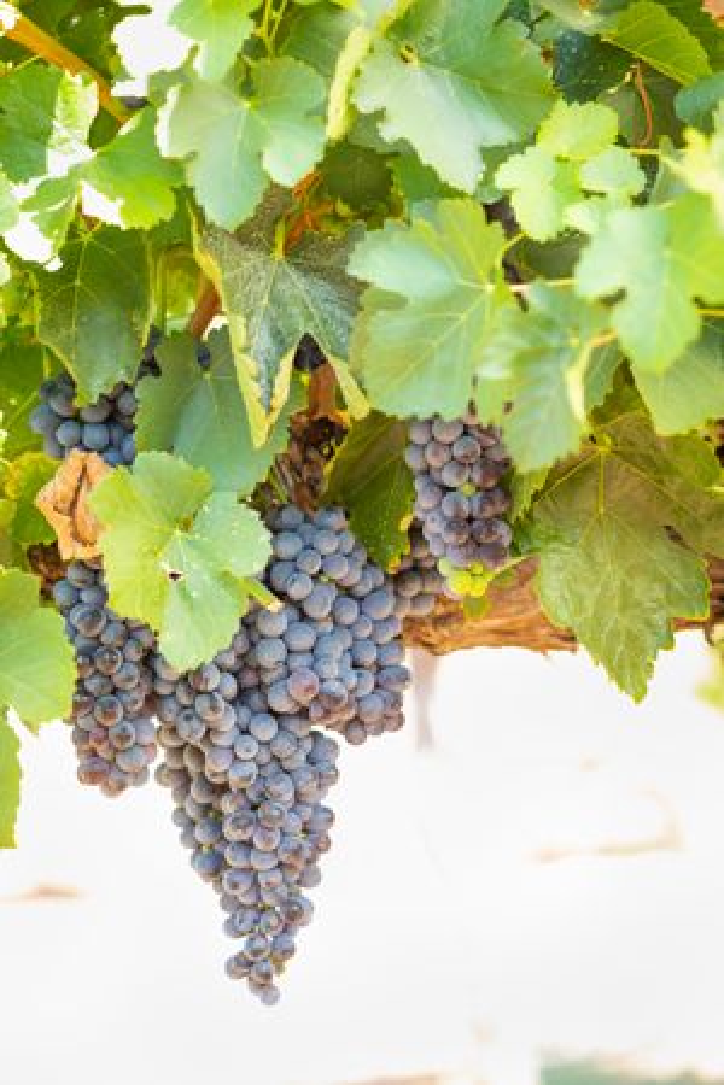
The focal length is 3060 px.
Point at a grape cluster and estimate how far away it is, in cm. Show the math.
Location: (247, 804)
Edge pixels: (218, 654), (276, 996)
Apparent span = √((276 - 218)² + (996 - 654)²) = 347 px
Physical span ≈ 17.4 cm
Distance from the camera = focal length × physical span / apparent span = 3060 × 17.4 / 347 = 153.4 cm
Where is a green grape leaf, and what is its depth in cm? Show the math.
Location: (281, 307)
Edge pixels: (264, 440), (266, 201)
Apparent span = √((266 - 264)² + (440 - 201)²) = 239 px
Physical span ≈ 11.8 cm
Distance from the camera = focal length × physical span / apparent span = 3060 × 11.8 / 239 = 151.1 cm
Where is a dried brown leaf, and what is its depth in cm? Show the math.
Location: (73, 505)
Edge pixels: (68, 560), (76, 452)
Apparent span = √((76 - 68)² + (560 - 452)²) = 108 px
Physical span ≈ 5.4 cm
Distance from the camera = focal length × physical span / apparent span = 3060 × 5.4 / 108 = 153.0 cm
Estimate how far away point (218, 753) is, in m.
1.522
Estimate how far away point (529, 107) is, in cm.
143.7
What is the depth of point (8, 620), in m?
1.503
